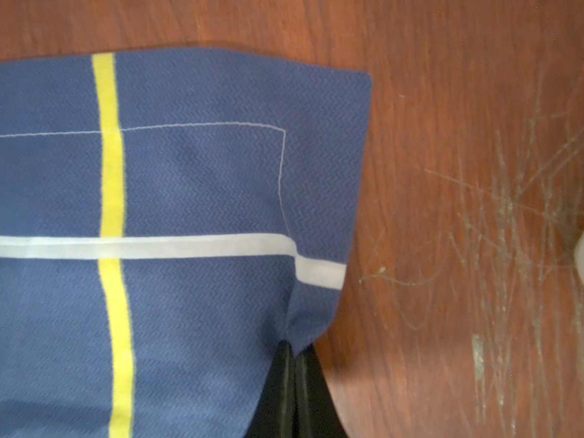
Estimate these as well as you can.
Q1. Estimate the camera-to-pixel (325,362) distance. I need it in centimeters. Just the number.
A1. 9.5

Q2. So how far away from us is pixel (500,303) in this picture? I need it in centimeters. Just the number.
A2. 8.9

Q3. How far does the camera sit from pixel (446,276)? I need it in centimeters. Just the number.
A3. 9.0

